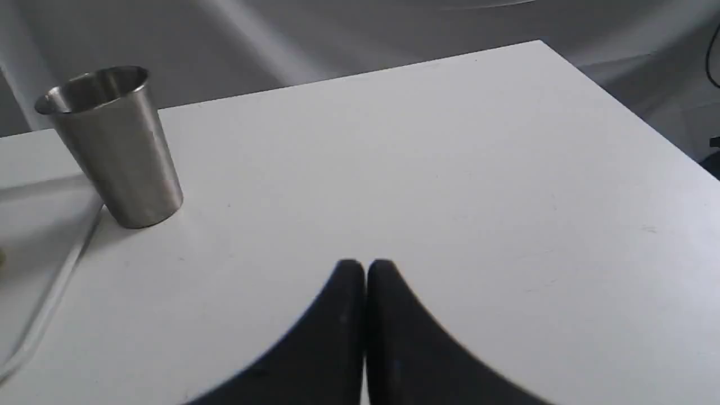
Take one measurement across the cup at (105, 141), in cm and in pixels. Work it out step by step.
Real span: about 14.6 cm
Edges: (86, 73), (130, 228)
Apparent span = sqrt((130 - 86)^2 + (228 - 73)^2) = 161 px
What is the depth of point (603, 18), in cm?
133.8
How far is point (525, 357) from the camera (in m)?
0.298
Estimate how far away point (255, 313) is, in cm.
35.5
